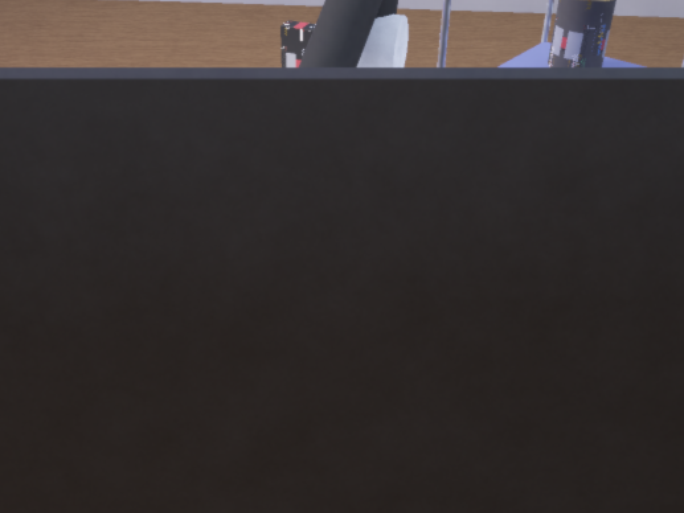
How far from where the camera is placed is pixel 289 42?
56.33 inches

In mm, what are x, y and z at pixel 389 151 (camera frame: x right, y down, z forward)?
(32, -72, 521)

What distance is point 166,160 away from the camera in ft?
1.694

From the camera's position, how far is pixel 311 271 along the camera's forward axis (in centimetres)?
57.6

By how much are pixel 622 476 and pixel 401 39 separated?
0.792m

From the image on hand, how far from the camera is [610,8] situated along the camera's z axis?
1.002 metres

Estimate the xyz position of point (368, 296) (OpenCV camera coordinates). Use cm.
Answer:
(2.0, 3.1, 59.2)

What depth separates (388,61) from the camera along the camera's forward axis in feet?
4.028

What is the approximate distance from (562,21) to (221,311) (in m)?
0.682

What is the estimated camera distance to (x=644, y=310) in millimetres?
614

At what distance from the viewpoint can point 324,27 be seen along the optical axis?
45.98 inches

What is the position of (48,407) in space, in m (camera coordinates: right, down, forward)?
(-0.245, 0.126, 0.642)

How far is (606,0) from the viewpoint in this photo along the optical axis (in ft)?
3.248

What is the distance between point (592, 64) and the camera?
3.407 feet

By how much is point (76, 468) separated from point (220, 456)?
5.06 inches
